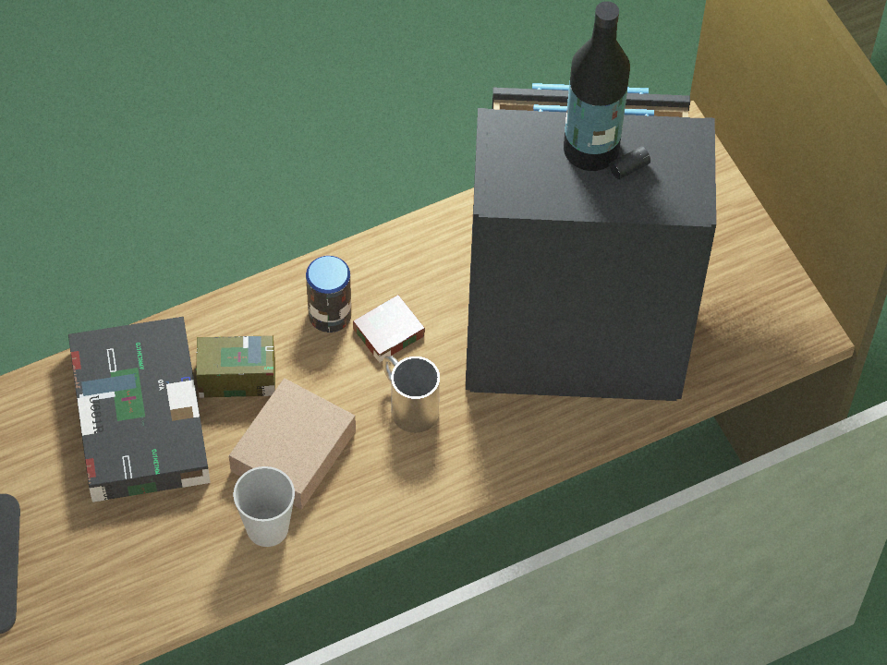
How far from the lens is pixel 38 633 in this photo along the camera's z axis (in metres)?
3.537

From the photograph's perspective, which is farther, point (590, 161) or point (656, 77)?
point (656, 77)

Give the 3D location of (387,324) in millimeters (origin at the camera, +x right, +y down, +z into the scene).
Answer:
(-84, -12, 3773)

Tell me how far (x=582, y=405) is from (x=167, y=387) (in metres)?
0.617

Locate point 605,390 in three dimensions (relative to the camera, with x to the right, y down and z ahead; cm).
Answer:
(24.1, 8.6, 372.3)

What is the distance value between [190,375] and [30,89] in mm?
1363

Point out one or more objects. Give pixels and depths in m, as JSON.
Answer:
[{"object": "box", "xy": [388, 328], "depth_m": 3.770}, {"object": "can", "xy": [329, 294], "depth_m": 3.693}]

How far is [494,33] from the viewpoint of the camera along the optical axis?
4.954 meters

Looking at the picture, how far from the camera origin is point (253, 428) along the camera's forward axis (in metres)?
3.651

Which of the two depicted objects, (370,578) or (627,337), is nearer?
(627,337)

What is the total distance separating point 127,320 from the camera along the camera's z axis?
15.114 ft

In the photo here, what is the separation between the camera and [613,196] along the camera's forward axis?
131.94 inches

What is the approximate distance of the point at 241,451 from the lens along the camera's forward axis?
3632 millimetres

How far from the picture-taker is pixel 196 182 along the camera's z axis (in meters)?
4.763

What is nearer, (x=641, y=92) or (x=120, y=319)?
(x=641, y=92)

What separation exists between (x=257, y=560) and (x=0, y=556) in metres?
0.368

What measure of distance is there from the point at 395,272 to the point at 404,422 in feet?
0.908

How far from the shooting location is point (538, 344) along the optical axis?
142.38 inches
